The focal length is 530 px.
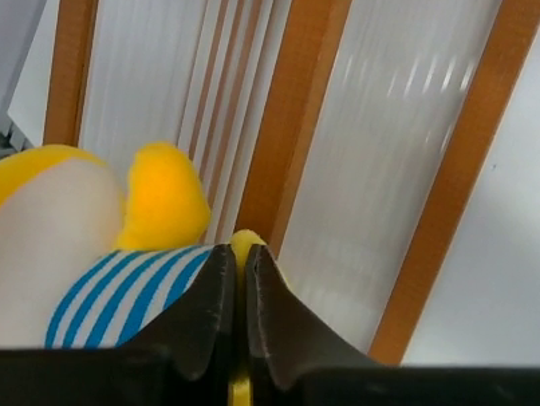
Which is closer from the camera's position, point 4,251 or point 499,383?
point 499,383

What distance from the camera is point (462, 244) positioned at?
31.9 cm

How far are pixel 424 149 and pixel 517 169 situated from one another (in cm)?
5.2

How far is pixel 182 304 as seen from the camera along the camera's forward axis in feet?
0.32

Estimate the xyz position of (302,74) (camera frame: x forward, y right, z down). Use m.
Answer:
(0.185, 0.011, -0.045)

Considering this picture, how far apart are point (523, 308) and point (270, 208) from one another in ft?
0.62

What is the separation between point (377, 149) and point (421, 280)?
0.278ft

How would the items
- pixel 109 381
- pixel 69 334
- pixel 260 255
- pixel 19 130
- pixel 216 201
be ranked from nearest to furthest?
pixel 109 381
pixel 260 255
pixel 69 334
pixel 216 201
pixel 19 130

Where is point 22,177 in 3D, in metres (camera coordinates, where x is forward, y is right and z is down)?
(0.201, -0.098, -0.010)

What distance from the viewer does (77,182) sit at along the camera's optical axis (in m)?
0.20

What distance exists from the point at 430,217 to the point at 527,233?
0.05 metres

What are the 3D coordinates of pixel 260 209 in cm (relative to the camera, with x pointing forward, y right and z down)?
(20.4, -0.4, 0.3)

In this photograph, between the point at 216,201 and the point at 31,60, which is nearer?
the point at 216,201

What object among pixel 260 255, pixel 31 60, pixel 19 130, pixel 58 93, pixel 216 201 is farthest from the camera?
pixel 19 130

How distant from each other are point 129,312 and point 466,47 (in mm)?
238

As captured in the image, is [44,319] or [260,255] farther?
[44,319]

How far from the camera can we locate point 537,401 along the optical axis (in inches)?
1.31

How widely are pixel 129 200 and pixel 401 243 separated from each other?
0.19 metres

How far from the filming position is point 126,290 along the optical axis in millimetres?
168

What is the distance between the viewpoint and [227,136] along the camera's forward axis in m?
0.21

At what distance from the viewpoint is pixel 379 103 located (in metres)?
0.33

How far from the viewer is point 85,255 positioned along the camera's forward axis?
0.626 ft

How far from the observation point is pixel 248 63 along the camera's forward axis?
20.3 cm
